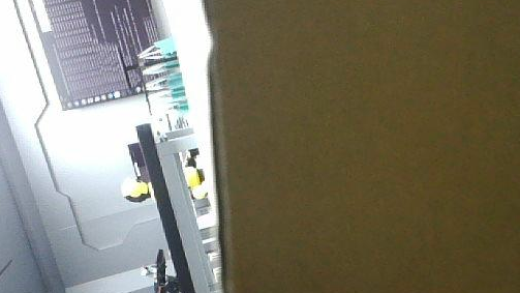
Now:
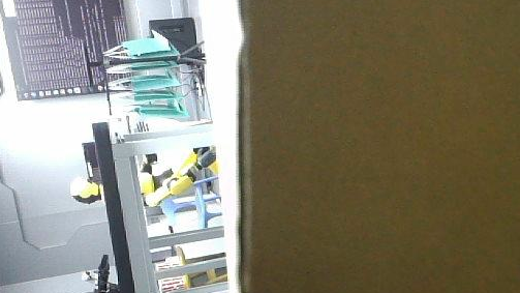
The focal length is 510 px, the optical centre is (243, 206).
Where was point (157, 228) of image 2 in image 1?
[207, 219]
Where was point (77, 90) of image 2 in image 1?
[116, 94]
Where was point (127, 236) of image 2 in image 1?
[179, 230]
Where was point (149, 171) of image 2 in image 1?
[193, 165]
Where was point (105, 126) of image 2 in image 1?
[148, 127]
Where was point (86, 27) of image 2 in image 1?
[118, 32]
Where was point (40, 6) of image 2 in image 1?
[73, 18]
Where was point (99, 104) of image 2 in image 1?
[139, 105]
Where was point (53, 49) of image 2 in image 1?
[89, 57]
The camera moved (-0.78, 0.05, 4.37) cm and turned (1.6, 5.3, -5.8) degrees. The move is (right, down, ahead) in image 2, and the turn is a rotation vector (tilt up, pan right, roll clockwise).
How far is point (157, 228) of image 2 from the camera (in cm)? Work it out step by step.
Same point in image 1: (207, 219)
Lens distortion: small
Without the rotation = (207, 219) rotated by (-1.6, -5.3, 5.8) degrees = (157, 227)
Disparity in y = 227 - 228 = -1 px, too small to triangulate
Estimated depth ≈ 449.4 cm
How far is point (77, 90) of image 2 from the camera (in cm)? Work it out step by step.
Same point in image 1: (116, 94)
Lens distortion: small
Without the rotation = (116, 94) rotated by (-1.6, -5.3, 5.8) degrees = (77, 91)
Disparity in y = 91 - 90 = 1 px, too small to triangulate
Estimated depth ≈ 492.7 cm
